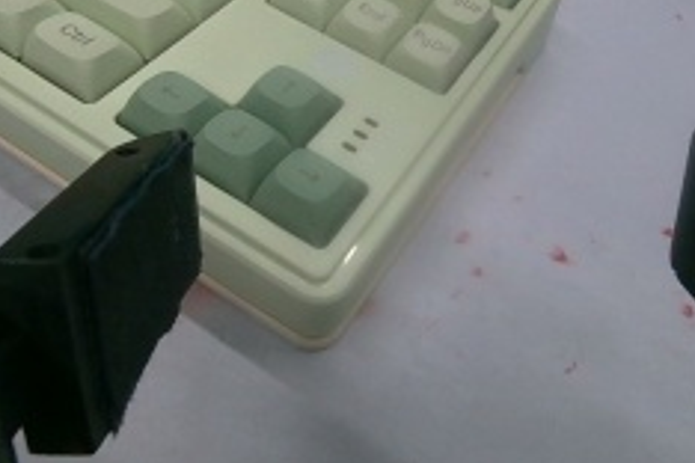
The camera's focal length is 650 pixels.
Question: Test: the Ctrl key located at [81, 57] width greater than 6mm?
Answer: Yes.

Question: From the image, estimate how long the Ctrl key located at [81, 57] really is. I need it in mm.
Answer: Approximately 23mm.

Question: The Ctrl key located at [81, 57] — depth in mm?
Answer: Approximately 148mm.

